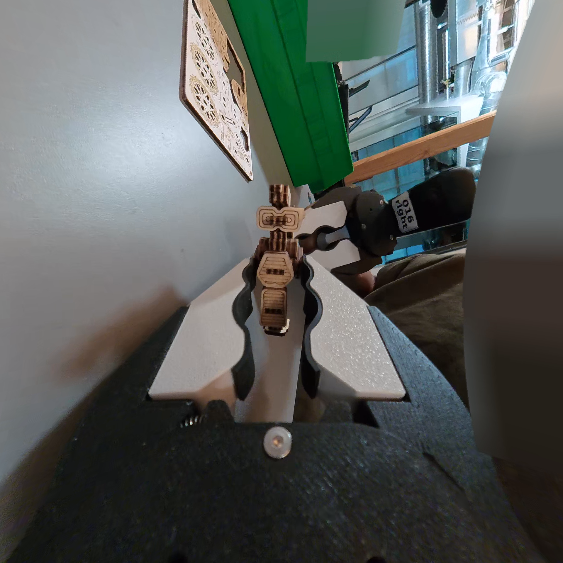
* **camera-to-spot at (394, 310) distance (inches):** 13.6
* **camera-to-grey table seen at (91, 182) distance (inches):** 3.6
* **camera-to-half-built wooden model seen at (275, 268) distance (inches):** 4.7
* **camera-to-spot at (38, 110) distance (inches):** 3.1
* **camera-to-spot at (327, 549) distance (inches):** 1.5
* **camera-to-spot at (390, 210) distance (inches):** 10.6
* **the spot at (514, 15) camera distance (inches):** 109.5
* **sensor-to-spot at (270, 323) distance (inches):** 5.1
